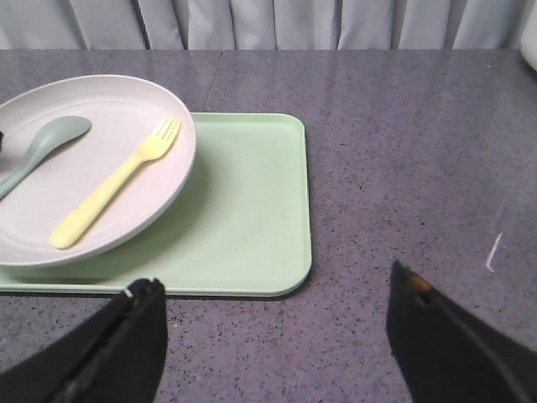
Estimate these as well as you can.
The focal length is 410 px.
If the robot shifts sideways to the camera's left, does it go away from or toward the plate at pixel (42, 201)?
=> toward
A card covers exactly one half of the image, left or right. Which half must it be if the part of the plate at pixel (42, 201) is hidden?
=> left
